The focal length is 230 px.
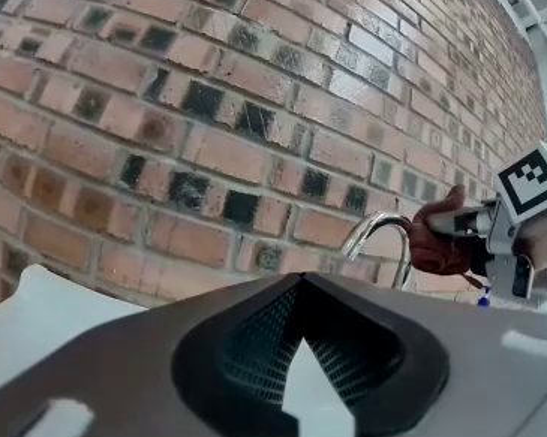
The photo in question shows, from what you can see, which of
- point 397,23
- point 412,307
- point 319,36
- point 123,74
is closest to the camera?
point 412,307

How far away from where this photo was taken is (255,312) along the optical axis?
0.269 feet

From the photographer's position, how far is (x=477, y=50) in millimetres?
438

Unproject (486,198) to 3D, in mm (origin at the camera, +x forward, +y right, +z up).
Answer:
(488, 601, 27)

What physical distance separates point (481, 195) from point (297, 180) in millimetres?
558

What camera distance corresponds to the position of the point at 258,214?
1.041 feet

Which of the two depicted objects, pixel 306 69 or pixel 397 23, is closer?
pixel 306 69

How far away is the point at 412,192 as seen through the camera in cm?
39.4

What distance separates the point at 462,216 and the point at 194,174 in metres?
0.343

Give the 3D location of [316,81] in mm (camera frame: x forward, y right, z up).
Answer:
(310, 67, 217)

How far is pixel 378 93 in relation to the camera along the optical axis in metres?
0.345

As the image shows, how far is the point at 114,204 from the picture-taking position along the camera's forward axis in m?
0.264

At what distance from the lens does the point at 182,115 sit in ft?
0.884

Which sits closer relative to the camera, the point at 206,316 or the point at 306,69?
the point at 206,316

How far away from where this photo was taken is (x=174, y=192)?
0.928 ft

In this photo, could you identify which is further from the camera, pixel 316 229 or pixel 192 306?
pixel 316 229

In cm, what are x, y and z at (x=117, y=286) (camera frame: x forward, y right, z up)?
(27.9, -20.6, -9.8)

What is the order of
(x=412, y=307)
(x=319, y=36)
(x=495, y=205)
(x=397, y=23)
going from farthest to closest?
(x=397, y=23)
(x=319, y=36)
(x=495, y=205)
(x=412, y=307)

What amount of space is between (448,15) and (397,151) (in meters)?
0.562

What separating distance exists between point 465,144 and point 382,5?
40.3 cm

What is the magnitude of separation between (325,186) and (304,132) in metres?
0.090

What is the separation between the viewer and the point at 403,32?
1.134 ft

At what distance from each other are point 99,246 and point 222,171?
19.1 cm
